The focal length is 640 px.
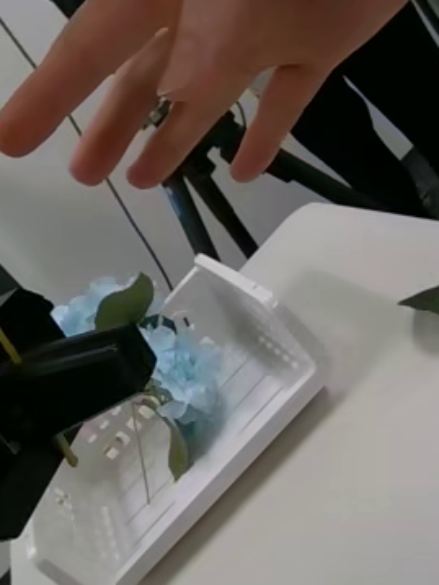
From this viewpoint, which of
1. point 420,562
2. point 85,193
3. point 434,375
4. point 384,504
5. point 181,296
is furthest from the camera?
point 85,193

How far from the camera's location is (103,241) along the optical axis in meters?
2.458

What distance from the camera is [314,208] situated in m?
1.023

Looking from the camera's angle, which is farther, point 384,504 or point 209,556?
point 209,556

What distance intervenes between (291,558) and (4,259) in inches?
79.98

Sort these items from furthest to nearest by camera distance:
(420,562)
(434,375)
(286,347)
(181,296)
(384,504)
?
(181,296)
(286,347)
(434,375)
(384,504)
(420,562)

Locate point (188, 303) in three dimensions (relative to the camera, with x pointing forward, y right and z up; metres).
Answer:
(0.853, -0.041, -0.016)

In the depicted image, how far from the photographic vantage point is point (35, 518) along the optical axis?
0.679 metres

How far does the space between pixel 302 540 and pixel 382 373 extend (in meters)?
0.182

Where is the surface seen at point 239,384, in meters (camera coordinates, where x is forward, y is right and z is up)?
(0.784, 0.024, -0.114)

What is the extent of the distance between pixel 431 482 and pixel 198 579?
0.253 m

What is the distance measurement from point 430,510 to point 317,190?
842 mm

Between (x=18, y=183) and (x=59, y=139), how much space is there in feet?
0.694

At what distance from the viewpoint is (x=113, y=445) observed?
867mm

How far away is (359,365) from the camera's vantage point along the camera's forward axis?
0.662 m

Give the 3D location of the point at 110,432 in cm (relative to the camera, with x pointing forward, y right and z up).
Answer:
(86.3, -15.0, -19.3)

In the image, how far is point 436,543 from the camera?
450 millimetres

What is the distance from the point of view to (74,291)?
2.464 m

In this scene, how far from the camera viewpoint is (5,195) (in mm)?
2301

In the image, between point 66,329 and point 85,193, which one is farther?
point 85,193

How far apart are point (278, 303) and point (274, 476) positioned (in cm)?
17.3

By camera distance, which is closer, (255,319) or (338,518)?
(338,518)

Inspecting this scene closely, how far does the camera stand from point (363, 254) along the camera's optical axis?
2.681 feet
